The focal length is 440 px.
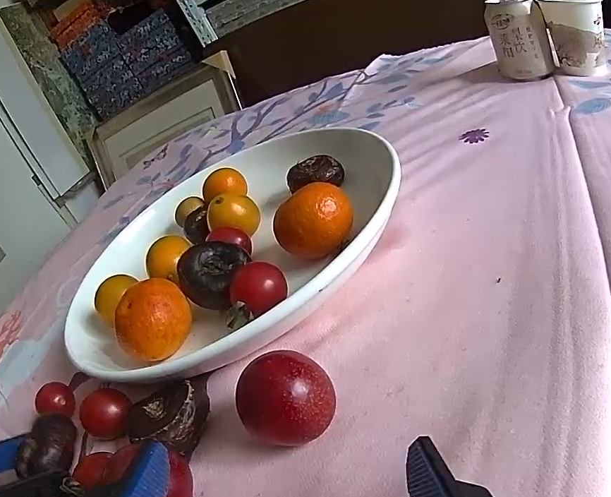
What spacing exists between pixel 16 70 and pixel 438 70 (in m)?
1.520

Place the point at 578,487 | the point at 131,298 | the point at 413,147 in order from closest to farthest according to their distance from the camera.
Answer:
1. the point at 578,487
2. the point at 131,298
3. the point at 413,147

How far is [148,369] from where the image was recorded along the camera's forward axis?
0.619 ft

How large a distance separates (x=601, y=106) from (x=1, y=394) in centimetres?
58.0

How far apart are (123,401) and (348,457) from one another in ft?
0.418

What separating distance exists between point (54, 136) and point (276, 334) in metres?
1.617

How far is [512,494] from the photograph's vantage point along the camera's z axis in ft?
0.360

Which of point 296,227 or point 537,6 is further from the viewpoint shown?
point 537,6

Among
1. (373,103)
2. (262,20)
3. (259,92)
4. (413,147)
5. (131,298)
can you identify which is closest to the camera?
(131,298)

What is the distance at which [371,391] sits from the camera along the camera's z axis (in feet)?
0.567

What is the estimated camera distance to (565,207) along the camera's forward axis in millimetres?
214

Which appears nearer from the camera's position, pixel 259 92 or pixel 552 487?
pixel 552 487

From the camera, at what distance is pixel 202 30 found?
4.148 feet

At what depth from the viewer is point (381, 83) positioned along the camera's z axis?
1.762 ft

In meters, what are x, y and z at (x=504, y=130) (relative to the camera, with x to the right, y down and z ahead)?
(0.158, -0.101, 0.316)

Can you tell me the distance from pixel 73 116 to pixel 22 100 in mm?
242

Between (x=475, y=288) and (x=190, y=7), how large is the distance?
1372 mm

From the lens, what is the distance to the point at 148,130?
1406 millimetres

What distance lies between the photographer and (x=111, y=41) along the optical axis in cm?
139.2

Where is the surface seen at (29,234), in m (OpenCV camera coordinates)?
(-0.952, -0.090, 1.298)

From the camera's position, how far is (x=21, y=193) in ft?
4.245

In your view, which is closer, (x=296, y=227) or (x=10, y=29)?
(x=296, y=227)

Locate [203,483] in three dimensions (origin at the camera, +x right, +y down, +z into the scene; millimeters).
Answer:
(-44, 100, 164)
